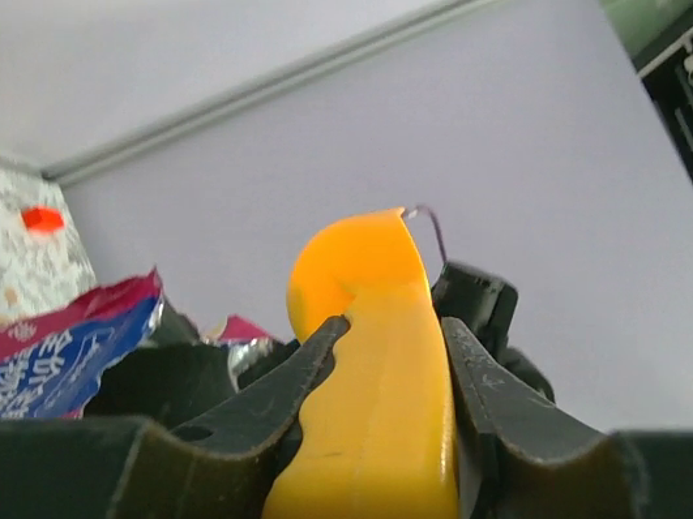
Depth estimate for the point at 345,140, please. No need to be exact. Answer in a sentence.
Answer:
It's 93 centimeters away.
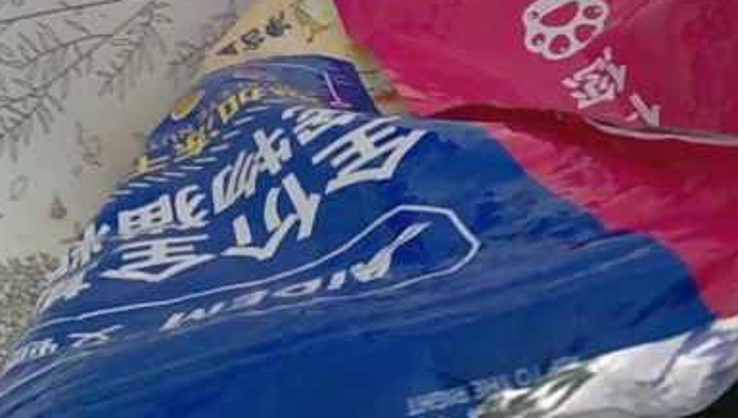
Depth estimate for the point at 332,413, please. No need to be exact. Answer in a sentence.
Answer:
It's 9 centimeters away.
